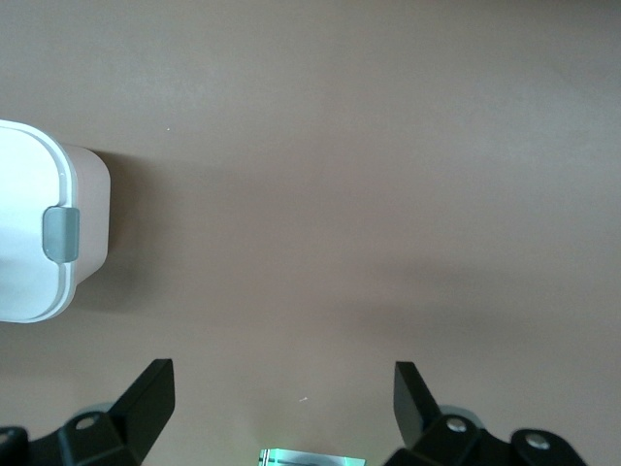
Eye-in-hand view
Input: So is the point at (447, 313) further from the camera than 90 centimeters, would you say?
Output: no
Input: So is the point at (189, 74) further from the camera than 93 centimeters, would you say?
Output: no
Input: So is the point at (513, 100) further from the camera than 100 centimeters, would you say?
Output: no
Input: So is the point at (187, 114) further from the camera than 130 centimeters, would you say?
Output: no
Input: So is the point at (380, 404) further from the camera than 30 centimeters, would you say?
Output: yes
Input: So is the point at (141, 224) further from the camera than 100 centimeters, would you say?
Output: no
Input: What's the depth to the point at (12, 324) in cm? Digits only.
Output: 62.0
